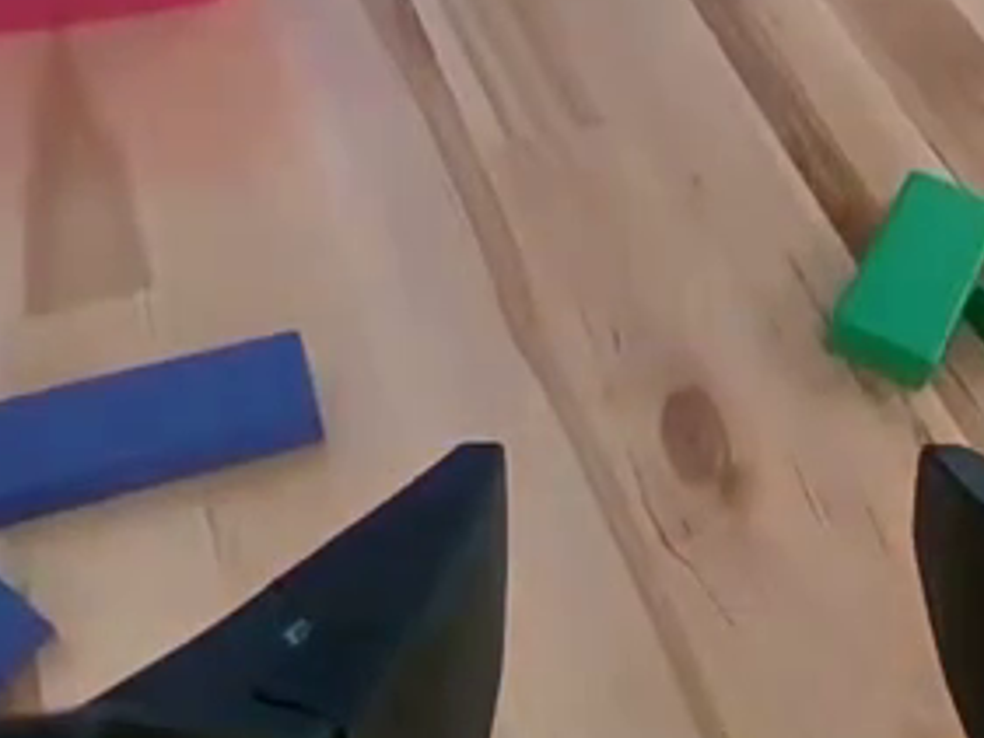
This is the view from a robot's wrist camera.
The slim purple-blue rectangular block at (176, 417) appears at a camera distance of 10.2 inches.
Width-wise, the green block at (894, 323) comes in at 1.1 inches.
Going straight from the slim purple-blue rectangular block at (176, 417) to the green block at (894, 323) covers 6.9 inches.
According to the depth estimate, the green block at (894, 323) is 11.5 inches from the camera.
